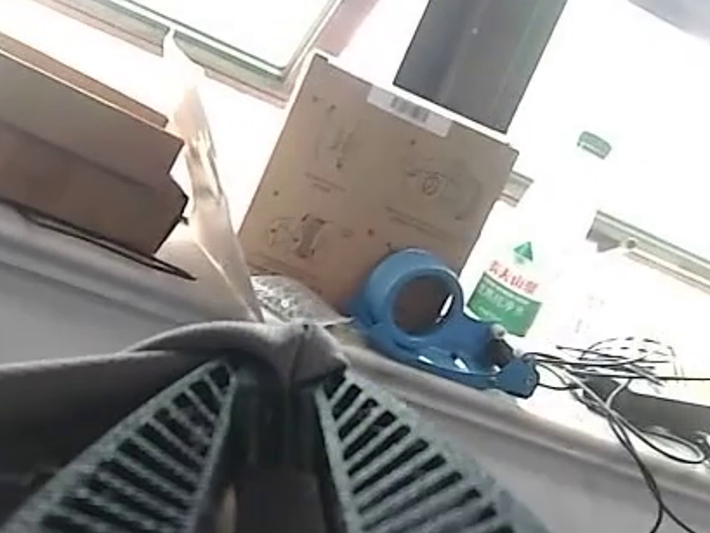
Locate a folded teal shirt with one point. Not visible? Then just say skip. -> skip
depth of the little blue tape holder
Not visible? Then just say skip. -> 79.5 cm
